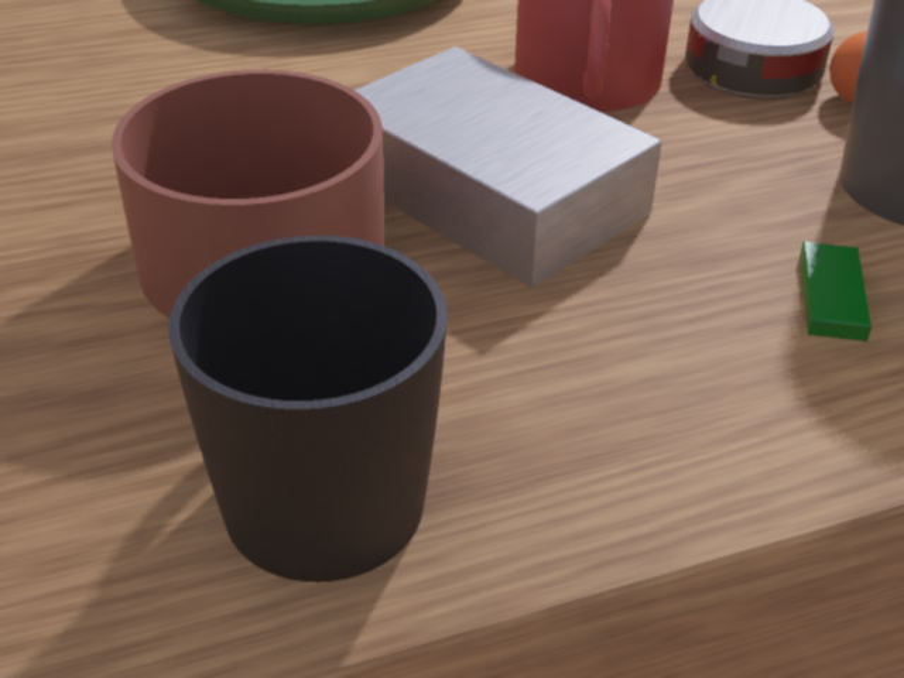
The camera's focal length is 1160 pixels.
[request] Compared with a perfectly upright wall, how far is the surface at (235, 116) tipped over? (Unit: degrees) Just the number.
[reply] 0
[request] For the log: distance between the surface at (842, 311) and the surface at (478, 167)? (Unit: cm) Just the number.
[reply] 17.8
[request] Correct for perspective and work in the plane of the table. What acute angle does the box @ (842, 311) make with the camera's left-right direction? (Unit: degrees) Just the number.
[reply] 80
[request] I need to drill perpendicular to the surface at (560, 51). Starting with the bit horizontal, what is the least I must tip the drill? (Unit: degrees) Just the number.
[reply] 0
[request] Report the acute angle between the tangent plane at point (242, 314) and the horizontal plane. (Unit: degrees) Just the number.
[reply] 86
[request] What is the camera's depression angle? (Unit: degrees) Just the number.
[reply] 40
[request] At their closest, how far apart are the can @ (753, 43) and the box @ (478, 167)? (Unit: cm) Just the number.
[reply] 13.3
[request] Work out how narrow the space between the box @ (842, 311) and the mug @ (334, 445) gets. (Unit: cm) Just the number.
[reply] 19.2
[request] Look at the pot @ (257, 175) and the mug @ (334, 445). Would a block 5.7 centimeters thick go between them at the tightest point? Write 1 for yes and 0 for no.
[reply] 0
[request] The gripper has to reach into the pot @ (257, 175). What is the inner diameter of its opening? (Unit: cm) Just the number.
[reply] 11.1
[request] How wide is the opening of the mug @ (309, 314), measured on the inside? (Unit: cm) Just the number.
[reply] 8.4
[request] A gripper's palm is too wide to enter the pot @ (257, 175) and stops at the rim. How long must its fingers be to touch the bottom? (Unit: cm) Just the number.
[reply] 6.8
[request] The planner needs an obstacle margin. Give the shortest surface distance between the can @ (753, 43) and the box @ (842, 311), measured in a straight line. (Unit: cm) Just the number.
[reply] 15.7
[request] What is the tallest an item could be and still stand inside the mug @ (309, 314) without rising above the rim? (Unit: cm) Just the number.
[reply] 8.5
